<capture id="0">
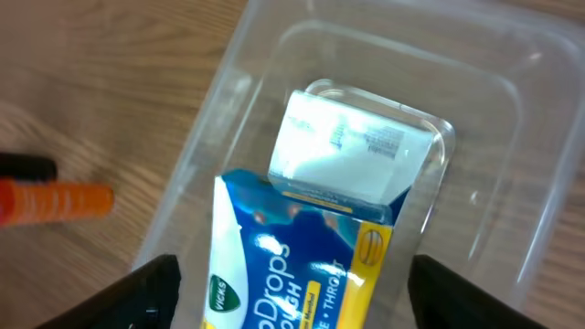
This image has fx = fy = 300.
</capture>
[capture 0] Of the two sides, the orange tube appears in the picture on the left.
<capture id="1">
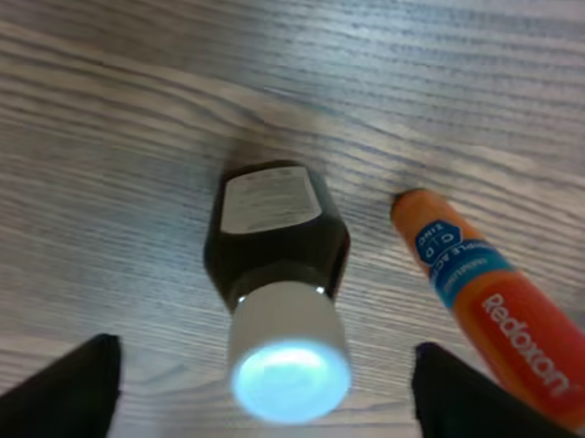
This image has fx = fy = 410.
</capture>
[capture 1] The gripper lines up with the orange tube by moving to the right.
